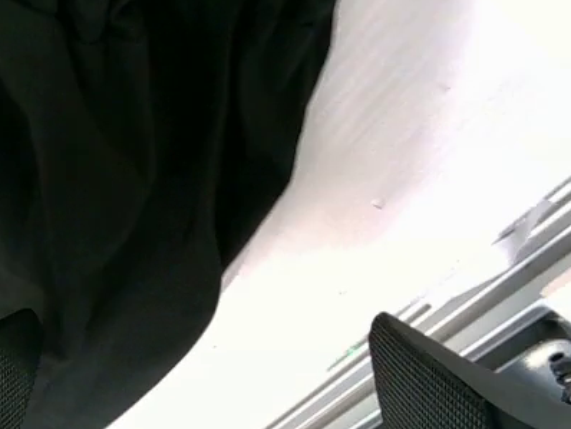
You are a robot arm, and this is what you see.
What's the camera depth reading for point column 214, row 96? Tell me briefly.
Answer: Roughly 149 millimetres.
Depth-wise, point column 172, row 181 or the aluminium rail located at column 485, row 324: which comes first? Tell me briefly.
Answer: Going with point column 172, row 181.
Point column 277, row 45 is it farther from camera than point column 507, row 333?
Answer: Nope
